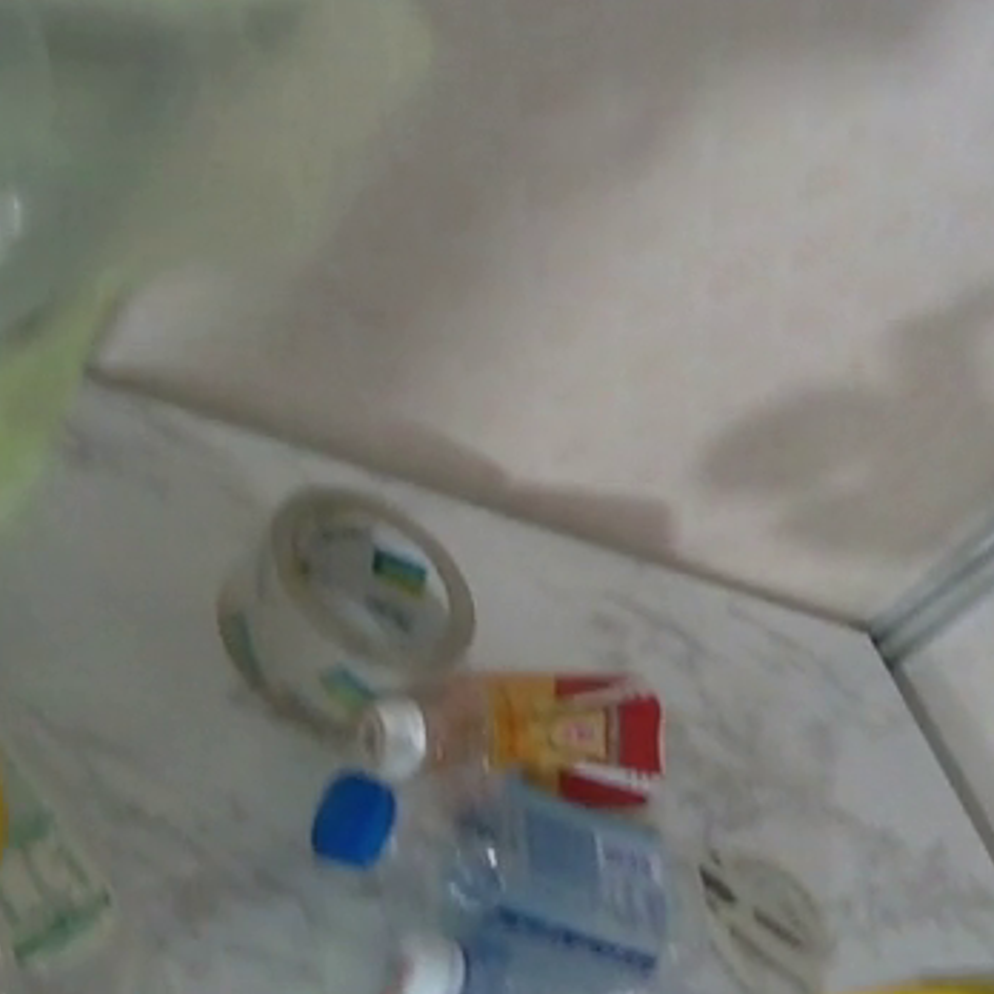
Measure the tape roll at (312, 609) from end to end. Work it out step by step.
Actual span ≈ 8.7 cm
Edge pixels: (268, 535), (418, 685)
Span in pixels = √((418 - 268)² + (685 - 535)²) = 212 px
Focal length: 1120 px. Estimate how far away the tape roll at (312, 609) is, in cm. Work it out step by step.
Distance = focal length × actual span / span in pixels = 1120 × 8.7 / 212 = 46.0 cm
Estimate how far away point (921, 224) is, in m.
0.62
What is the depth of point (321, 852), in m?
0.40
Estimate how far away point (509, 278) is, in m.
0.57
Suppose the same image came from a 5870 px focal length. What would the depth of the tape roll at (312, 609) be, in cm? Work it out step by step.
Distance = focal length × actual span / span in pixels = 5870 × 8.7 / 212 = 240.9 cm
